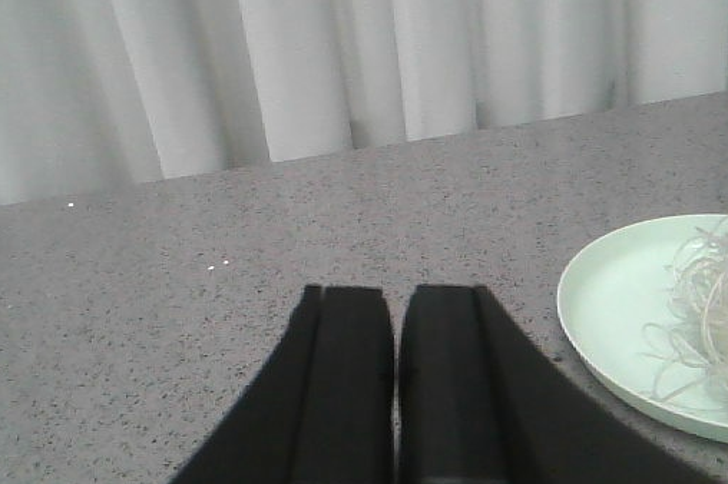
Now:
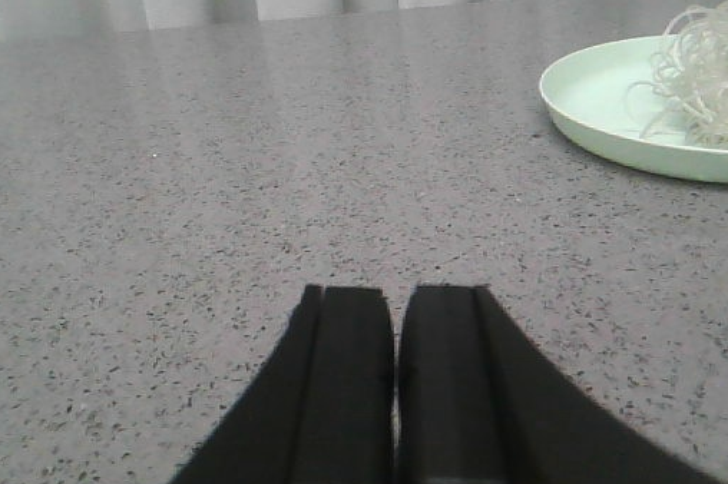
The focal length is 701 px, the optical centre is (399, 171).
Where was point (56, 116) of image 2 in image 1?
[84, 327]
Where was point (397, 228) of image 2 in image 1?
out of view
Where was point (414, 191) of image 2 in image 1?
hidden
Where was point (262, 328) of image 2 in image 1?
out of view
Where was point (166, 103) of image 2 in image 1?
[189, 304]
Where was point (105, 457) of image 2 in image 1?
out of view
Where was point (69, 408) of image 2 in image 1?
out of view
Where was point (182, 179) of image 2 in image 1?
hidden
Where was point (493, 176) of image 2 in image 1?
hidden
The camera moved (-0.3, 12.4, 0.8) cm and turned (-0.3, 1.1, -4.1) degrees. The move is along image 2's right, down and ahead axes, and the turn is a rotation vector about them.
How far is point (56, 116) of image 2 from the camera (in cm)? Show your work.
Same point in image 1: (84, 327)
Lens distortion: small
Without the rotation = (84, 327) rotated by (0.3, -1.1, 4.1) degrees = (58, 301)
Parallax in y = 301 - 116 = 185 px
Pixels from centre = 301 - 171 = 130 px
Depth = (focal length * move down - pixels from centre * move ahead) / parallax = (701 * 12.4 - 130 * 0.8) / 185 = (8692.4 - 104) / 185 = 8588.4 / 185 = 46.4 cm
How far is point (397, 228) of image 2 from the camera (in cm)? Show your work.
Same point in image 1: out of view, so can't triangulate
Depth by eye ≈ 30.0 cm
